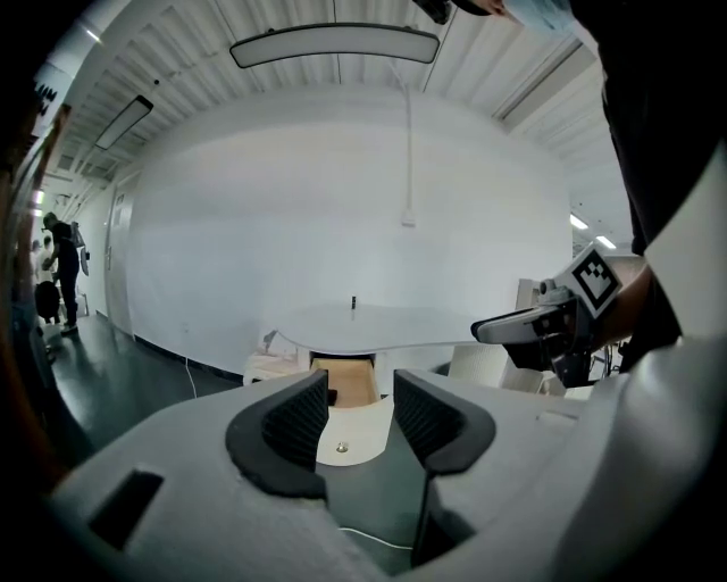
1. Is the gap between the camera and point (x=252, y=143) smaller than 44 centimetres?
nope
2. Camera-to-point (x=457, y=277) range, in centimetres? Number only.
111.1
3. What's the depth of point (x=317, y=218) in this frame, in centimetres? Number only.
103.3
